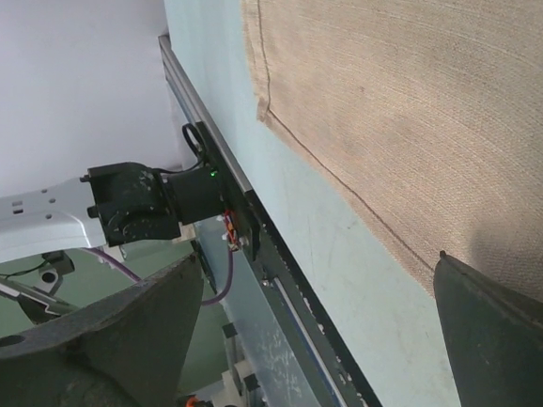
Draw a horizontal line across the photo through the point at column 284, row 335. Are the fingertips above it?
yes

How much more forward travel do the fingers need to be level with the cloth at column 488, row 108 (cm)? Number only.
2.8

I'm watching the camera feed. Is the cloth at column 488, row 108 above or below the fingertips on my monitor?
above

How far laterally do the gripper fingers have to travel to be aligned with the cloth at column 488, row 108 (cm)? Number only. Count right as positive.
5.6

